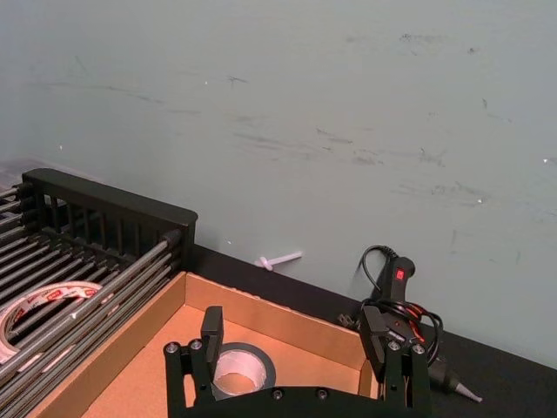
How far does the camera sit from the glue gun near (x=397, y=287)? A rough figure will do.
It's about 35cm away.
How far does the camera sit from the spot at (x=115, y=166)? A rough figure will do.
It's about 49cm away.
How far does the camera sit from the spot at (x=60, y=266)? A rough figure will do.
It's about 37cm away.
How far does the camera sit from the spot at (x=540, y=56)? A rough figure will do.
It's about 28cm away.
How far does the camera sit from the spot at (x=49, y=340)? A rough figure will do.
It's about 21cm away.
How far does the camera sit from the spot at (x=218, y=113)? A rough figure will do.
It's about 40cm away.
